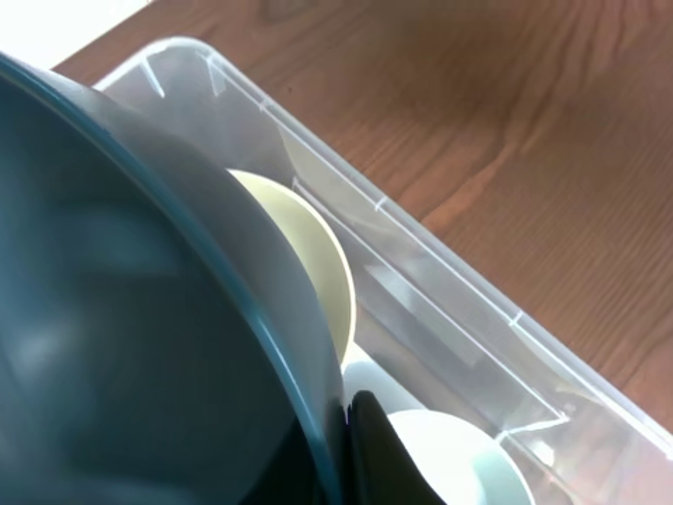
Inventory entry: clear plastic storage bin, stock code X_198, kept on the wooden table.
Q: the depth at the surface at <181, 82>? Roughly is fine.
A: 26 cm
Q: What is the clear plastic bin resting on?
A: The clear plastic bin is resting on a brown wood-grain surface.
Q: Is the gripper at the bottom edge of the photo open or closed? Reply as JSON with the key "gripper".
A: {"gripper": "closed"}
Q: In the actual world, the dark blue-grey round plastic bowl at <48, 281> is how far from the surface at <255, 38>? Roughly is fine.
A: 35 cm
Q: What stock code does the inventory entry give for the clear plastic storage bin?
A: The stock code given for the bin is X_198.
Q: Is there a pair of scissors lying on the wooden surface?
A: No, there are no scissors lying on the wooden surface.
